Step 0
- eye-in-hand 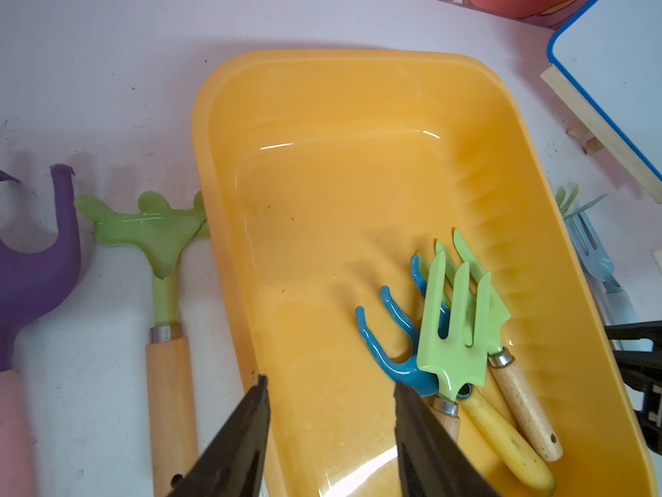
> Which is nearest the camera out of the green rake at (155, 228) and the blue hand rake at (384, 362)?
green rake
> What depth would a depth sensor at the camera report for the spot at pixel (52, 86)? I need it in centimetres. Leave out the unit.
18
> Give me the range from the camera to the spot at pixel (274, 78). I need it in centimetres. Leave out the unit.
17
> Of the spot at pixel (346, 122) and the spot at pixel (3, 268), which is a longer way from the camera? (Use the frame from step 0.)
spot at pixel (346, 122)
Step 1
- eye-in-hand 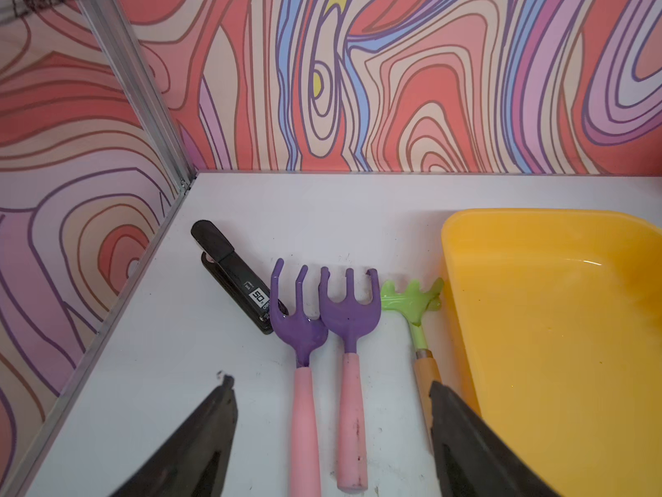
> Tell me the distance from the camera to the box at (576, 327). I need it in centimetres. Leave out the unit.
31
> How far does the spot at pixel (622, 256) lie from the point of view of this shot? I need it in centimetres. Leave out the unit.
33
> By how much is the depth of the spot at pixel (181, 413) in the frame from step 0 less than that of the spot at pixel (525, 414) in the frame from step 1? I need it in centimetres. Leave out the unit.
11
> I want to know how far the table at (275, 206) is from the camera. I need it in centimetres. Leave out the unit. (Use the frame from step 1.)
45
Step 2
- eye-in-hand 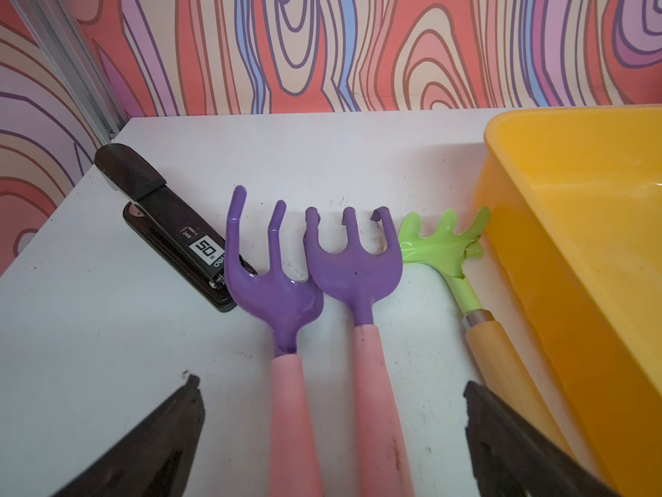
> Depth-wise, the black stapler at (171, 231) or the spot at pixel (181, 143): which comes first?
black stapler at (171, 231)
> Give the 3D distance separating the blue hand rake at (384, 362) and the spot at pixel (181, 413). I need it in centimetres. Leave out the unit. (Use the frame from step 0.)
13
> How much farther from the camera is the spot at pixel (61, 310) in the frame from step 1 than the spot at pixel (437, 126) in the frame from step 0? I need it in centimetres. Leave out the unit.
7
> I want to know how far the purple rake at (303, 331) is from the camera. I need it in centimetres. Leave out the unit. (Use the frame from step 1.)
29
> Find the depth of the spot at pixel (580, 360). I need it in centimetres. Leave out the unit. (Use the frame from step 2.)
15
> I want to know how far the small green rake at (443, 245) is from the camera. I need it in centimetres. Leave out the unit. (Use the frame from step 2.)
22
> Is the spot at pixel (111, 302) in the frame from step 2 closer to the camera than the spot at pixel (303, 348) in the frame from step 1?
Yes
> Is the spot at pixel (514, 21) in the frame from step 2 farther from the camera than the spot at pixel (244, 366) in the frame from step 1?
Yes
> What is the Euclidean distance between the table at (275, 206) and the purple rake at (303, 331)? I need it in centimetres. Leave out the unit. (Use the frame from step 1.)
22
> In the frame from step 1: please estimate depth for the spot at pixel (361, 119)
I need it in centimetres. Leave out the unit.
46
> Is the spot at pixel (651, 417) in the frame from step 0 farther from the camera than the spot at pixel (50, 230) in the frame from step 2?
No
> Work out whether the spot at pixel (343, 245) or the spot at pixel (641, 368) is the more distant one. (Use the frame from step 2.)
spot at pixel (343, 245)
